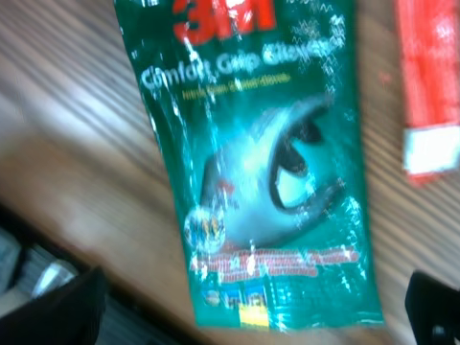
**Question:** how much to move the arm left or right and up or down so it lines up with the package @ column 243, row 62
**Answer:** 0.3 inches to the left, 2.1 inches up.

**Question:** how much to move the arm left or right and up or down so it lines up with the red squeeze bottle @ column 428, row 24
**Answer:** 3.5 inches to the right, 2.9 inches up.

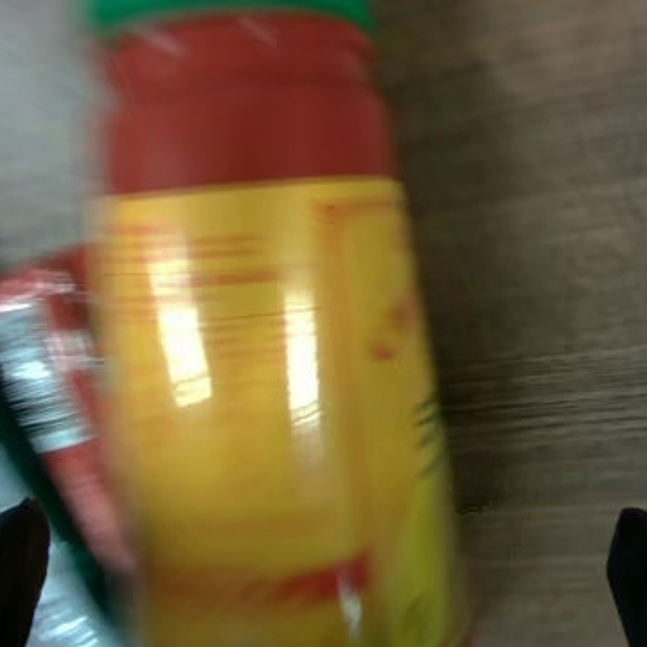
**Question:** how much to move the arm left or right and up or down so it lines up with the red squeeze bottle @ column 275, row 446
**Answer:** 0.3 inches to the left, 1.0 inches up.

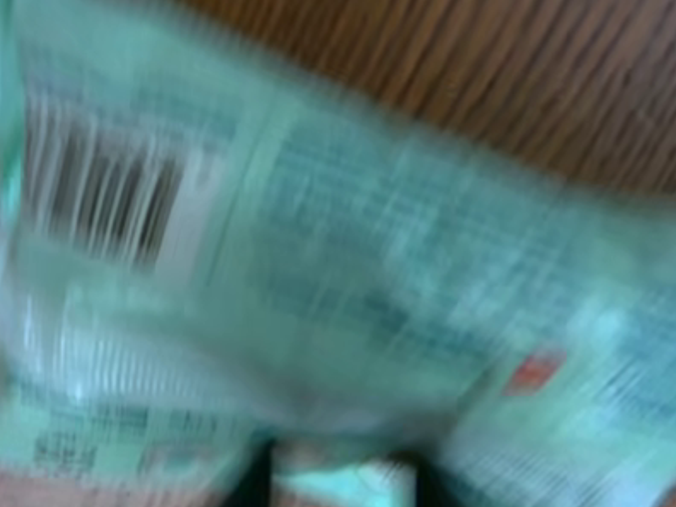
**Question:** how much to move the arm left or right and up or down so it lines up with the package
**Answer:** 0.5 inches to the left, 1.1 inches up.

